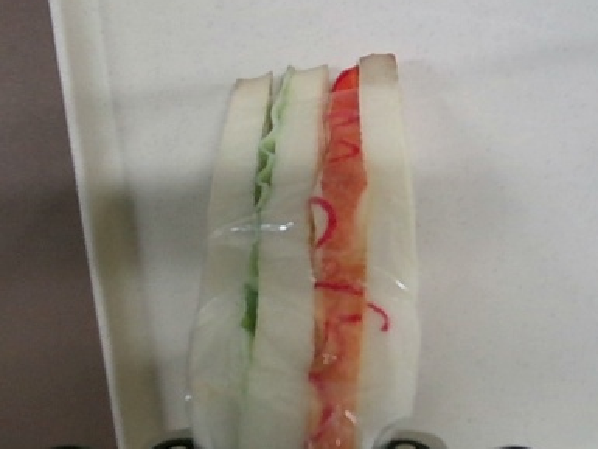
Input: please estimate depth for the wrapped sandwich near [309, 280]
Answer in centimeters. Roughly is fine.
Output: 13
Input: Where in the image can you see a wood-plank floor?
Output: Not visible.
